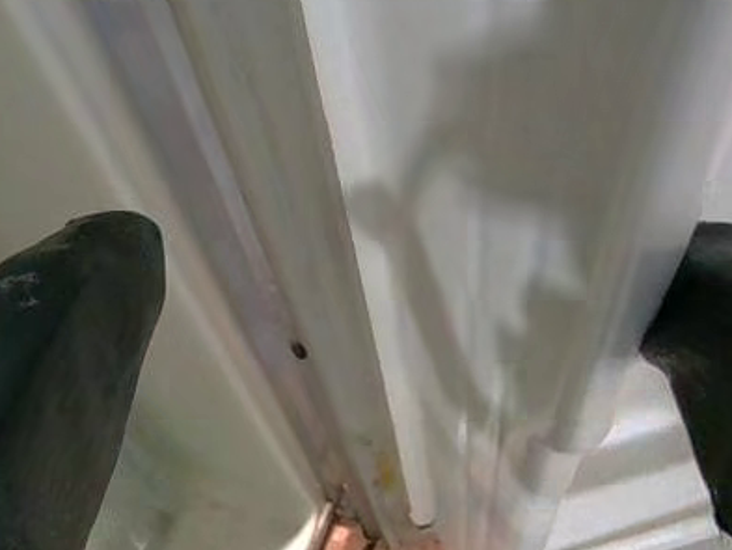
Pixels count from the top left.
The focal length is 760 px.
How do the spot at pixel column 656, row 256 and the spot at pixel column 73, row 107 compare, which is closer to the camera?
the spot at pixel column 656, row 256
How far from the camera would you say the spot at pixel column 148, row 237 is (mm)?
98 mm
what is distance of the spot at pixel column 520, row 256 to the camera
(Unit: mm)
129 mm
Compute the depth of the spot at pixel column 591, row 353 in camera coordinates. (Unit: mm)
101 mm
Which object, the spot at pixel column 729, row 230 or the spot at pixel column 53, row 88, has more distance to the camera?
the spot at pixel column 53, row 88
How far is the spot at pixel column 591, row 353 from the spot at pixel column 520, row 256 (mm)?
31 mm
